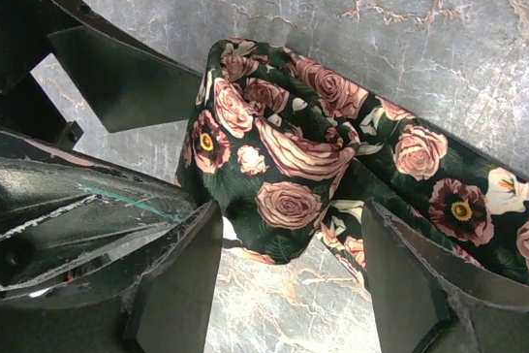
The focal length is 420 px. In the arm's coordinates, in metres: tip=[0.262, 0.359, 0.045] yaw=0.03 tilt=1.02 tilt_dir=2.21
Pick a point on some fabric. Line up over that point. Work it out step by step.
Fabric: at (301, 147)
Spot straight below the gripper: (290, 211)
Offset right in the picture ≈ 0.011 m
Offset up in the picture ≈ 0.024 m
Picture right, in the arm's axes = (cos(yaw), sin(yaw)) = (cos(0.03), sin(0.03)) = (1.000, 0.030)
Picture up, in the arm's axes = (-sin(yaw), cos(yaw)) = (-0.030, 1.000)
Move = offset right × picture right + offset up × picture up = 0.011 × (1.000, 0.030) + 0.024 × (-0.030, 1.000) = (0.010, 0.024) m
Target = tip + move = (0.262, 0.359) + (0.010, 0.024) = (0.272, 0.383) m
Distance to move = √(0.010² + 0.024²) = 0.026 m
Already lined up (within 0.02 m)? 0.026 ≥ 0.02, so no
